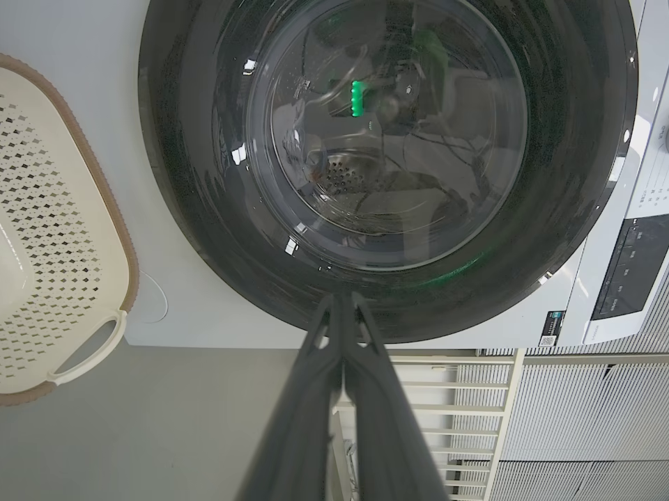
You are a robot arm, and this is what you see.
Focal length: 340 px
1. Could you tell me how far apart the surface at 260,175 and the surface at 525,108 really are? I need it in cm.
28.7
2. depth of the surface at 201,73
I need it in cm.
31.3
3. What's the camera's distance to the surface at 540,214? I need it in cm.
33.4
